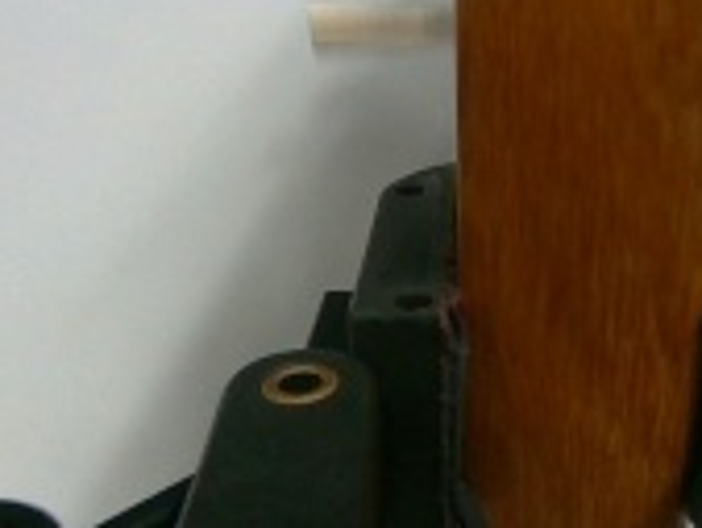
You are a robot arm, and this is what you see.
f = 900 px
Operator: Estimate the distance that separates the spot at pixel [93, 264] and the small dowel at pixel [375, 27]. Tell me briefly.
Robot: Roughly 12.2cm in a straight line.
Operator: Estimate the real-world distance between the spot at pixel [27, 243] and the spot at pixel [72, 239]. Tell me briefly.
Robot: Just about 1.3cm.
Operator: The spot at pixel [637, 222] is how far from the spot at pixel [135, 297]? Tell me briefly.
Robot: roughly 20.4cm
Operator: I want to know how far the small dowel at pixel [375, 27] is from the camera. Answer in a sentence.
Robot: Its depth is about 30.9cm.
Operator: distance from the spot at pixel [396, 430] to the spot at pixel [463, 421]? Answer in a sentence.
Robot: I'd say 0.7cm.
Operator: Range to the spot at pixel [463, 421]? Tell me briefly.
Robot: About 8.4cm.
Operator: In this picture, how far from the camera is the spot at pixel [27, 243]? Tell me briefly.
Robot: Looks like 27.4cm.
